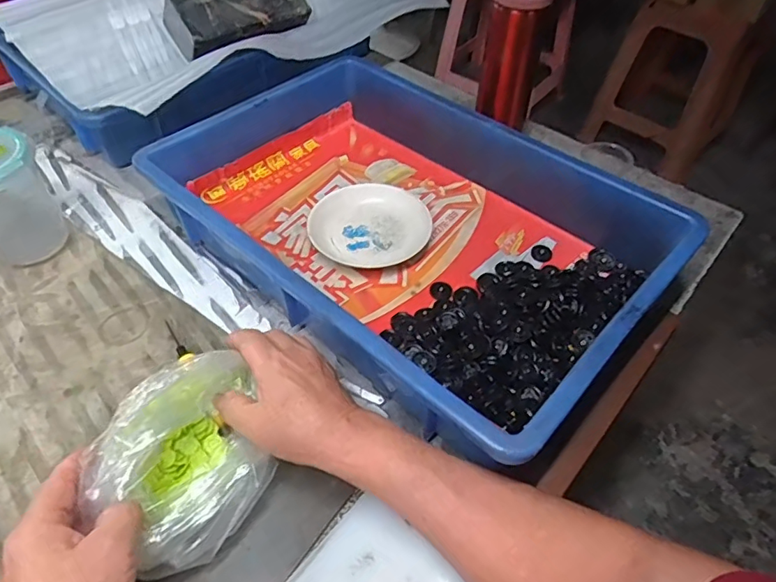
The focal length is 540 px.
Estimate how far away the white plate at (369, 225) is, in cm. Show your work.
Edges: (306, 225), (433, 225)
True size ~ 12.7 cm
Apparent size = 433 - 306 = 127 px
Distance from the camera = focal length * true size / apparent size = 540 * 12.7 / 127 = 54.0 cm
